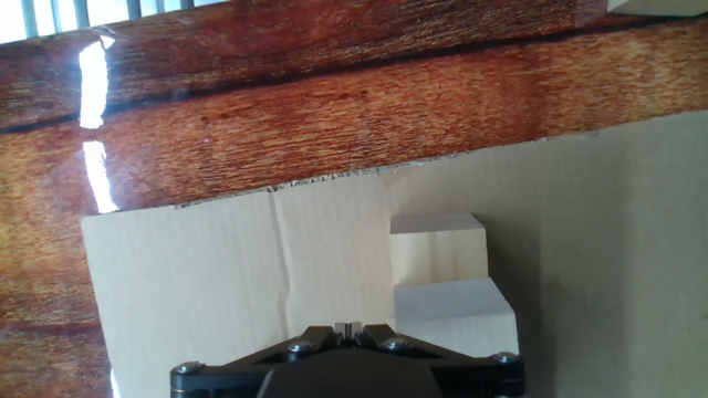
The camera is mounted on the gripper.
Estimate how far from the lens point [638, 364] is. In mm, please. 365
Which one is farther, camera-wise: point [220, 59] or point [461, 344]? point [220, 59]
How much distance separates the camera from point [158, 158], in mm? 376
Tell me how far it is between point [638, 364] and point [199, 352]. In mm, please. 326
Checking: how far is point [199, 352] from my camera right now, in mm? 383
Can you measure point [461, 344] to point [457, 79], in mm? 192
Estimate the camera's range to point [153, 352]. In mm, please. 386
